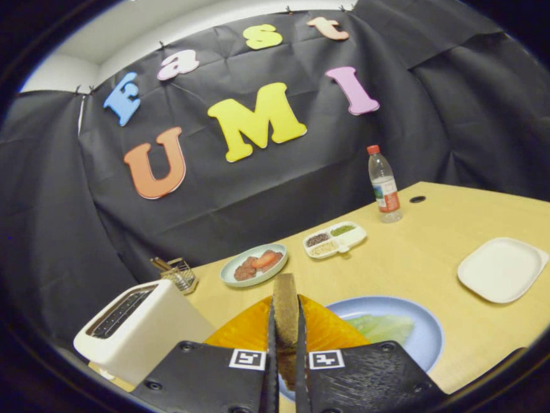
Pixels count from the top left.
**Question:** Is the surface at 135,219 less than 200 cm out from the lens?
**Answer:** Yes.

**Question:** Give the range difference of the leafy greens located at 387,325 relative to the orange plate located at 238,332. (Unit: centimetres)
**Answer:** 8.7 cm.

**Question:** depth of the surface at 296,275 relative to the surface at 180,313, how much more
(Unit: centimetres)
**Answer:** 24.0 cm.

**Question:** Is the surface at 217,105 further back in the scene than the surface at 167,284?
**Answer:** Yes.

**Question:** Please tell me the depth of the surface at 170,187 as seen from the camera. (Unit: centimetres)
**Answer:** 82.4 cm.

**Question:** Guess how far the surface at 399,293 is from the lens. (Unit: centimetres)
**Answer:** 24.7 cm.

